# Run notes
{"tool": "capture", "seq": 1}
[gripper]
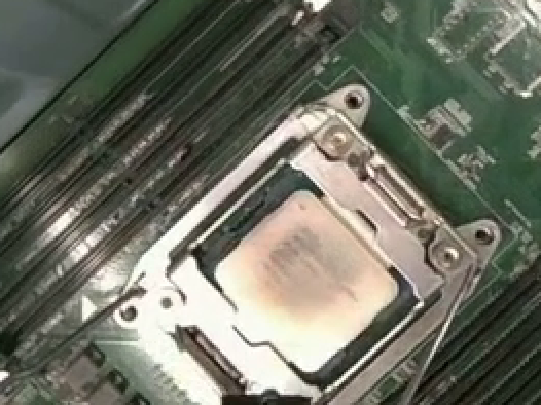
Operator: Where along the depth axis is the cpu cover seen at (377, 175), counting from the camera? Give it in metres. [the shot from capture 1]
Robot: 0.242
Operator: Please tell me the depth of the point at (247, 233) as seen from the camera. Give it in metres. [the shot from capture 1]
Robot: 0.244
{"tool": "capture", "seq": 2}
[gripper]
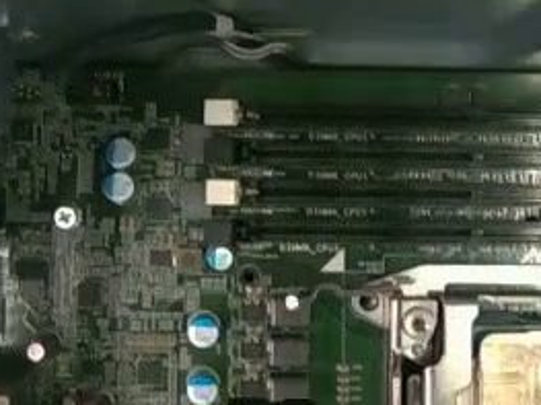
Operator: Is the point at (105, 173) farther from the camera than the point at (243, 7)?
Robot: Yes
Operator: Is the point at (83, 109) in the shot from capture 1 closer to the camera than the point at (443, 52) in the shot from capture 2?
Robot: No
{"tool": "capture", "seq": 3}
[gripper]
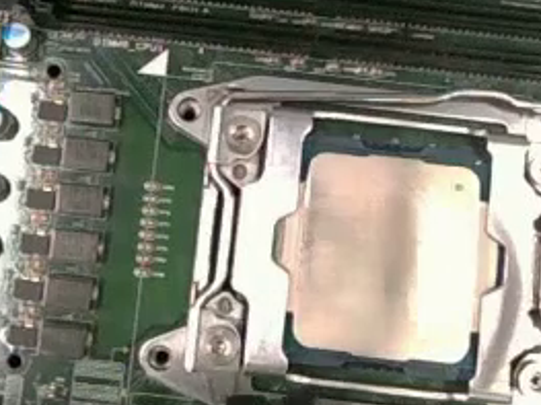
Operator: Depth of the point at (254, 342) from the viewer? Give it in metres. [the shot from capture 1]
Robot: 0.246
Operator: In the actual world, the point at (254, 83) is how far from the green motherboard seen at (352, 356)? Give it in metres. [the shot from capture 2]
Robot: 0.078
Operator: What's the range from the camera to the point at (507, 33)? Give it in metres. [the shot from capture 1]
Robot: 0.244
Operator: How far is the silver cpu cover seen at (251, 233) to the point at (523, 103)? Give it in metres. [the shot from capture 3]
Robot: 0.068
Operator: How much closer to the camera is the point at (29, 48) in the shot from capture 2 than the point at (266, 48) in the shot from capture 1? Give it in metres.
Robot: 0.067
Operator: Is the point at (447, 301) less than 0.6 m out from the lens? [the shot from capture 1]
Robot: Yes
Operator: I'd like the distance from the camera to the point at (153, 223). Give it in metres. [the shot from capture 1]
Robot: 0.248
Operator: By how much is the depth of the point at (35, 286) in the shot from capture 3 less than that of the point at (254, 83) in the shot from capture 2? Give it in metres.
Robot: 0.039
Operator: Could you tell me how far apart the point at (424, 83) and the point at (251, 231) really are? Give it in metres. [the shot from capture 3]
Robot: 0.053
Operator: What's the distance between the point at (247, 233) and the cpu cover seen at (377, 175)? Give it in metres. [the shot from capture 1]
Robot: 0.042
